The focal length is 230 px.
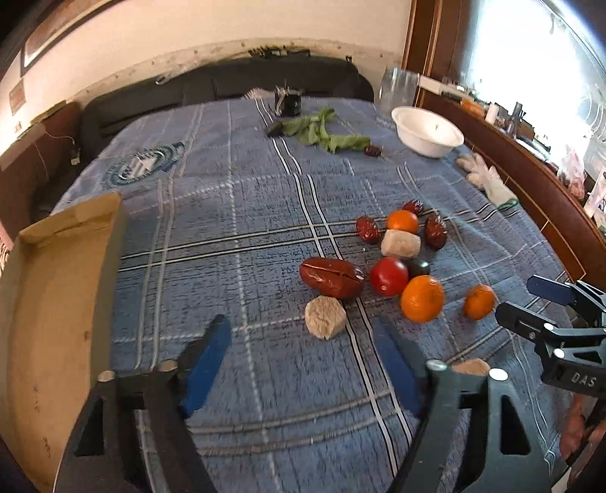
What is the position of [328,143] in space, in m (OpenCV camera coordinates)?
(0.040, -0.171, 0.328)

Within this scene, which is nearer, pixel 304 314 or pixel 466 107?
pixel 304 314

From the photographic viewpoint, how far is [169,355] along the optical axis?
133 mm

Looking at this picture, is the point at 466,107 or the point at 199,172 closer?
the point at 199,172

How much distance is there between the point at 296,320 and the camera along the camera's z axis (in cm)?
16.1

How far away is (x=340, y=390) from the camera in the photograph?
0.427ft

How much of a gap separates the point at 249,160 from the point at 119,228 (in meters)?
0.192

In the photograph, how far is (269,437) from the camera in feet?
0.352

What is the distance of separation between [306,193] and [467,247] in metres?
0.198

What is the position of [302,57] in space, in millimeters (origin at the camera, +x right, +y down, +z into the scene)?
(2, -1116, 961)

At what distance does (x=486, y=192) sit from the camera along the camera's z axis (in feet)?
0.974

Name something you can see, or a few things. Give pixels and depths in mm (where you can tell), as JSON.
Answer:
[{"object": "shiny red tomato", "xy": [388, 276], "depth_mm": 163}, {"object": "glossy dark red date", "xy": [332, 278], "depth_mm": 157}, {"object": "brown cardboard box", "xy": [57, 303]}]

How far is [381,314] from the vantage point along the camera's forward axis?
0.167 meters

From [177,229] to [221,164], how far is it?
0.427 ft

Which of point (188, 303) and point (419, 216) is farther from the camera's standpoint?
point (419, 216)

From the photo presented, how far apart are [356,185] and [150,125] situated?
1.677ft

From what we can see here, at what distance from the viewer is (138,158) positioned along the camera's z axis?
31.2 cm

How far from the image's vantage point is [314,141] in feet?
1.103
